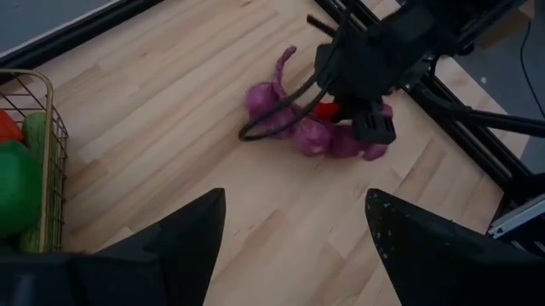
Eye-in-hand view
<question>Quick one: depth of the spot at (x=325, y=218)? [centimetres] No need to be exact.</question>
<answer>roughly 45 centimetres</answer>
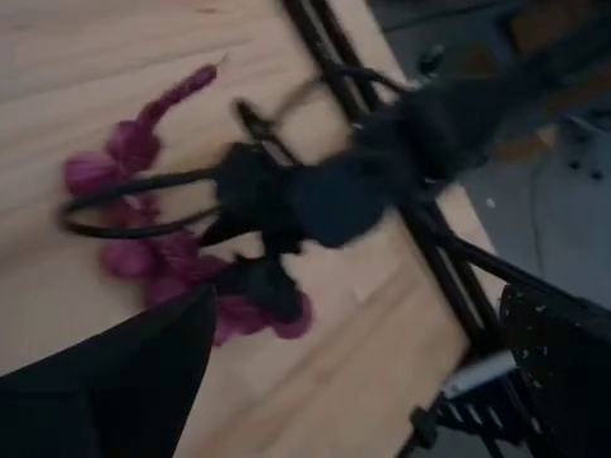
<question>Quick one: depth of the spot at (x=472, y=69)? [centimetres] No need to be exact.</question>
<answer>roughly 223 centimetres</answer>
